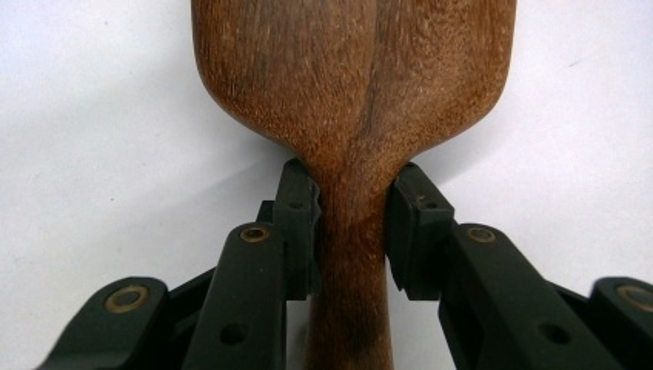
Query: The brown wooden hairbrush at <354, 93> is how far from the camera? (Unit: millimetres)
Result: 72mm.
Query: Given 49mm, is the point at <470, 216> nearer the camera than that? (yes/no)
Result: No.
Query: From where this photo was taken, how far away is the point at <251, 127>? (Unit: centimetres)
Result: 7.7cm.
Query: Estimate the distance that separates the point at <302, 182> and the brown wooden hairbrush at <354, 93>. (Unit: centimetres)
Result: 2.4cm.
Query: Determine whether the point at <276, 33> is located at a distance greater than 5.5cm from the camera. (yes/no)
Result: Yes.
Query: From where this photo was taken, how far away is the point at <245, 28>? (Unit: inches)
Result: 2.8in.
